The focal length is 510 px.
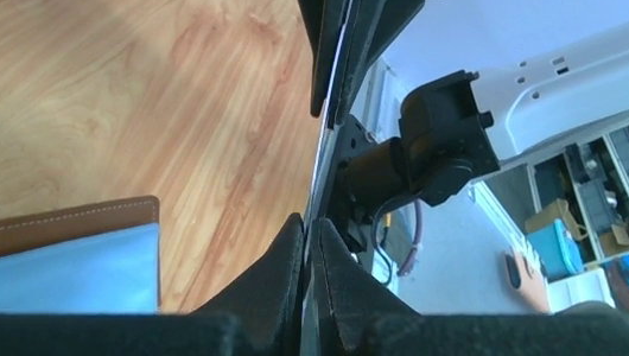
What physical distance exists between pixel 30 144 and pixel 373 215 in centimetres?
29.6

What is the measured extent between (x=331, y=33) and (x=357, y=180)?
1.087 ft

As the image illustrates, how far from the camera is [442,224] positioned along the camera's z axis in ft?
2.14

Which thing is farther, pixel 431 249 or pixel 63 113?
pixel 431 249

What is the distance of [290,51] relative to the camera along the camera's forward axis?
52.9 cm

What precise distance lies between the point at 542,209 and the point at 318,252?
4.70 m

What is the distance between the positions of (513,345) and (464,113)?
1.278 feet

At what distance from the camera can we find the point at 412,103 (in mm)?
435

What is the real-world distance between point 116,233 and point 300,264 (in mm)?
151

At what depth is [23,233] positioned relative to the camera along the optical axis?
0.20 metres

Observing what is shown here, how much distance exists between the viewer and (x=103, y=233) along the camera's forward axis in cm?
22.8

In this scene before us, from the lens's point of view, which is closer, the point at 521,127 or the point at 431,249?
the point at 521,127

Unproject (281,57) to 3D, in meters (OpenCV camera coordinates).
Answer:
(-0.033, -0.120, 0.509)

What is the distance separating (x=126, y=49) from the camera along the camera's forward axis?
34.5 centimetres

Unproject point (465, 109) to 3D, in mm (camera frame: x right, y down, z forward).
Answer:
(120, -54, 404)

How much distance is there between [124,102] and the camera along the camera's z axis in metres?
0.32

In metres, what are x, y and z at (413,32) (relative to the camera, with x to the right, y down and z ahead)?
(0.140, -0.206, 0.719)

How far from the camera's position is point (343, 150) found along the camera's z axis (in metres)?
0.51

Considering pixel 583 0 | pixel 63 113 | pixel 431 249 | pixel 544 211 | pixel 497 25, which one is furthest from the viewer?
pixel 544 211

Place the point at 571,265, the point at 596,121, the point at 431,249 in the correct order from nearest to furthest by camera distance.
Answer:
the point at 596,121 → the point at 431,249 → the point at 571,265

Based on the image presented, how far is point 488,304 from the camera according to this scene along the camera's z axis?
0.67 m

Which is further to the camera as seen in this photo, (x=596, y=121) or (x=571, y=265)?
(x=571, y=265)
